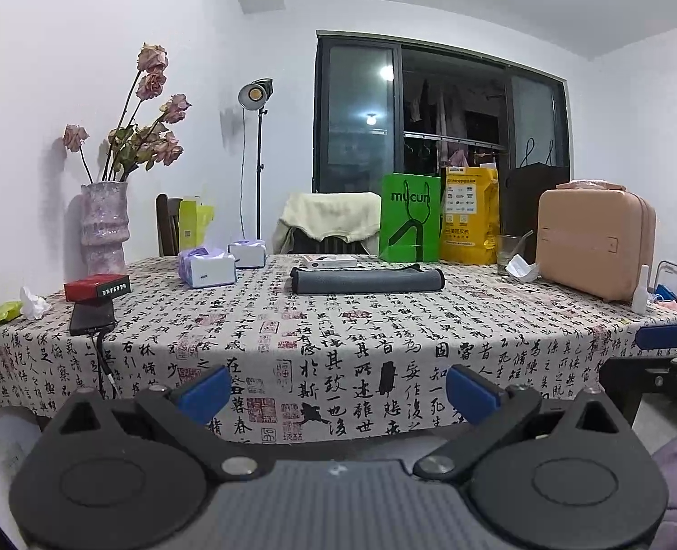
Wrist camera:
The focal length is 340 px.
Input: If you measured straight from the spot at <515, 269> to the spot at <152, 127> with a ruler, what would you get, in m?
Output: 0.972
Input: From this vantage point, how far off is the spot at <465, 401>, in m?
Output: 0.117
Input: is the spot at <152, 127> behind the spot at <208, 298> depth-wise
Output: yes
Input: Is the spot at <340, 164> in excess of 2 m from the lens?
Output: yes
Input: Tell me: the spot at <317, 100> or the spot at <515, 269>, which is nearer the camera?
Output: spot at <515, 269>
Input: From this vantage point, how far off is the spot at <585, 262>, in m?
Output: 0.597
